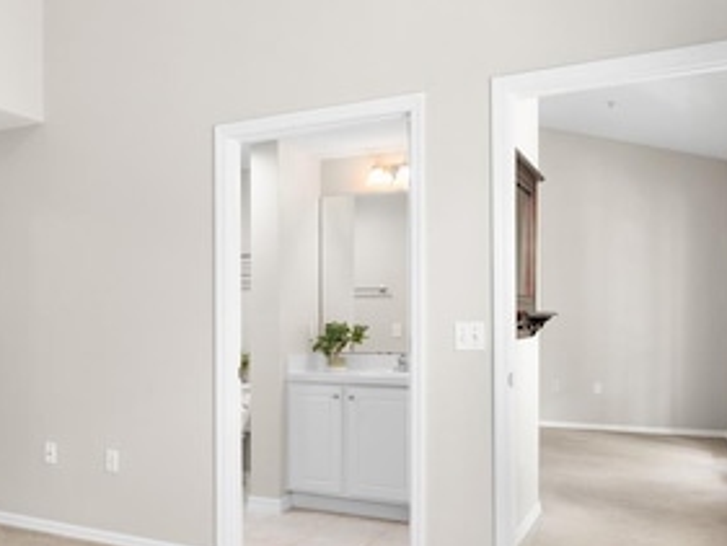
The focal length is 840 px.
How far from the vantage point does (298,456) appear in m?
5.10

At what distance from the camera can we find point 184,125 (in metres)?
4.07

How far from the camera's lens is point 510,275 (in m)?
3.43

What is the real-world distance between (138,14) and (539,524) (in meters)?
3.59

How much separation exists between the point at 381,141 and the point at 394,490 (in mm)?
2160

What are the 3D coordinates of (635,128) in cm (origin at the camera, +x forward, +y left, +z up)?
(899, -259, 140)

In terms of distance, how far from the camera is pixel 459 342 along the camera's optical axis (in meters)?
3.47

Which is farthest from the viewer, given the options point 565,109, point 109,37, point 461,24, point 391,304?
point 565,109

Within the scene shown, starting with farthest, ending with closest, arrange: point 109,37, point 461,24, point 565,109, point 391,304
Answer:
point 565,109 → point 391,304 → point 109,37 → point 461,24

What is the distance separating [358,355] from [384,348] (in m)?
0.34

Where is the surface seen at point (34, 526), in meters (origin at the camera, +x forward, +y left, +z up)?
(4.31, 1.78, -1.38)

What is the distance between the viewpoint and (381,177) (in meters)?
5.92

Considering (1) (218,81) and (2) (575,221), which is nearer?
(1) (218,81)

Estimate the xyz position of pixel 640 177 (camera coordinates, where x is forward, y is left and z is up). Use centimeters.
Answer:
(982, -289, 100)

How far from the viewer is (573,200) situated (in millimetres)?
9996

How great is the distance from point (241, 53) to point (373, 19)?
658mm

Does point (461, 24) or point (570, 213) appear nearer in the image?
point (461, 24)

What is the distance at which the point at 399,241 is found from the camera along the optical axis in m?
5.81

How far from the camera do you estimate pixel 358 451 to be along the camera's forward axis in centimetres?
495

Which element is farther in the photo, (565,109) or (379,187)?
(565,109)

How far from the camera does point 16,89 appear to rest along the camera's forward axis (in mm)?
4189

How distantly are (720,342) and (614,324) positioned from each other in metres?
1.01

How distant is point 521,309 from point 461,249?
115cm
